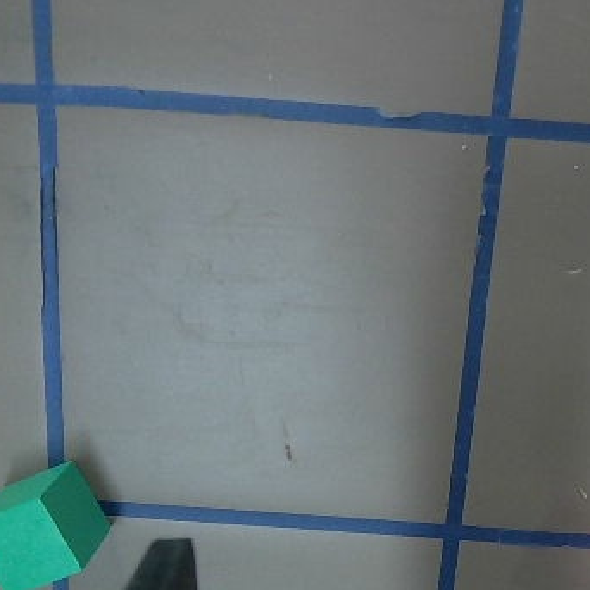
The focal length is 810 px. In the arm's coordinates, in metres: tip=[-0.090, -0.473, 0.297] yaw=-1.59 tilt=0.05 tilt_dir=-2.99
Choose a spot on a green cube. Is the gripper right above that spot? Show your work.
Green cube: at (42, 528)
Spot straight below the gripper: (407, 287)
Gap right in the picture ≈ -0.199 m
Gap up in the picture ≈ -0.121 m
Picture right, in the arm's axes = (cos(yaw), sin(yaw)) = (cos(-1.59), sin(-1.59)) = (-0.019, -1.000)
Picture up, in the arm's axes = (-sin(yaw), cos(yaw)) = (1.000, -0.019)
Move = gap right * picture right + gap up * picture up = -0.199 * (-0.019, -1.000) + (-0.121) * (1.000, -0.019) = (-0.117, 0.201) m
Target = tip + move = (-0.090, -0.473) + (-0.117, 0.201) = (-0.207, -0.272) m
Length of the move = sqrt((-0.117)^2 + 0.201^2) = 0.233 m
Lined up (within 0.02 m)? 0.233 >= 0.02, so no
